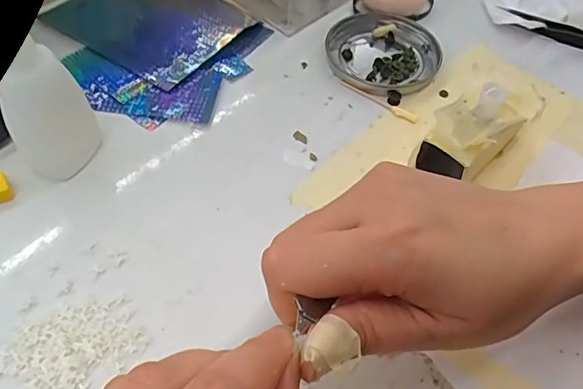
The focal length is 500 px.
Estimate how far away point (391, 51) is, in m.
0.348
